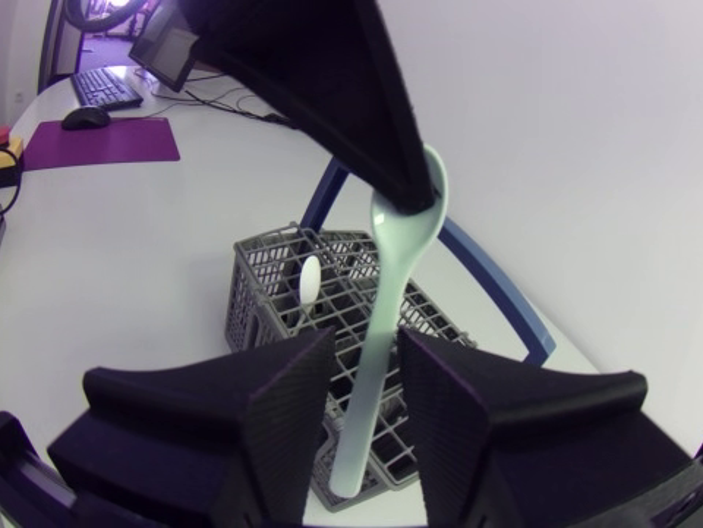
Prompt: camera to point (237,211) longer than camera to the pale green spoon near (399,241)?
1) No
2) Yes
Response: 2

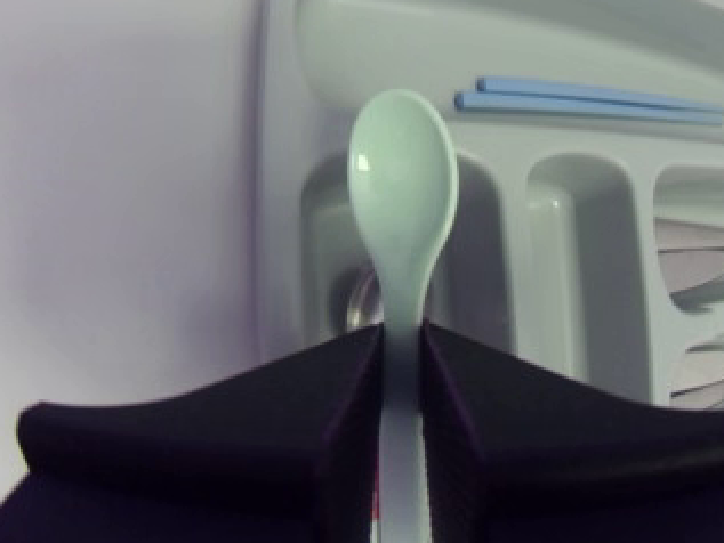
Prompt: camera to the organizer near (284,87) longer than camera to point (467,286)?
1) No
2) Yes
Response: 1

